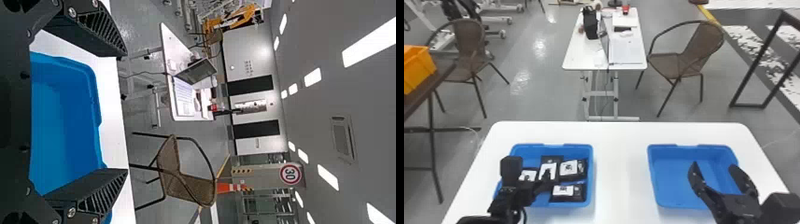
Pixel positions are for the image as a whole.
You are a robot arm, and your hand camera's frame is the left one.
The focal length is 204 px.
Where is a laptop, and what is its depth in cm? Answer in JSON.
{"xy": [198, 72], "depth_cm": 135.3}
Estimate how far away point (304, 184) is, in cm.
736.4
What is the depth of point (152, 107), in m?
2.443
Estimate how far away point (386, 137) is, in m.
2.613
